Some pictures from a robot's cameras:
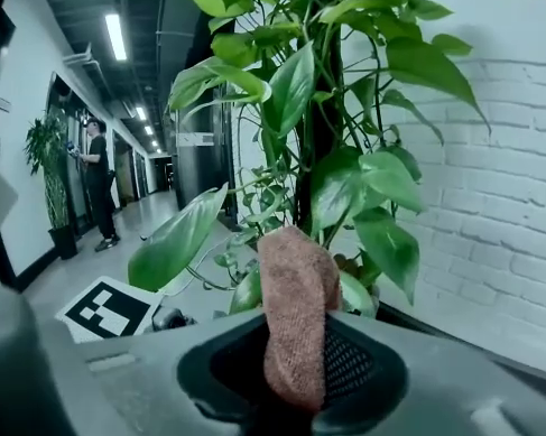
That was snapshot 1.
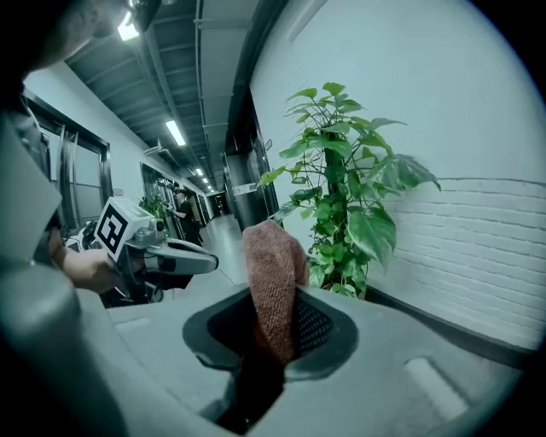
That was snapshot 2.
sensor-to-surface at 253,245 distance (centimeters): 10.0
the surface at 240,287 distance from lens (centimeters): 8.4
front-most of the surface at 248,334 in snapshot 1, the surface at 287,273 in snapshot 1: surface at 248,334 in snapshot 1
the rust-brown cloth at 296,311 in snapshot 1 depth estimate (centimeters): 8.0
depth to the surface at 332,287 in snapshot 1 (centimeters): 9.2
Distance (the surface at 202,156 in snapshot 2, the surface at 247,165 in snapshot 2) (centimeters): 192.2
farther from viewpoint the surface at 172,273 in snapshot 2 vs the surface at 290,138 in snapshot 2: surface at 290,138 in snapshot 2
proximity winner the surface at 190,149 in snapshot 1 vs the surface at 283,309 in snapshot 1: surface at 283,309 in snapshot 1
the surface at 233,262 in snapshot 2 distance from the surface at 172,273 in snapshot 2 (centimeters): 233.4
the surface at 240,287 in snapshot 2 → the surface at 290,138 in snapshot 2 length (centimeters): 163.9
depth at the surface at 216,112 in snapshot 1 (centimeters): 260.3
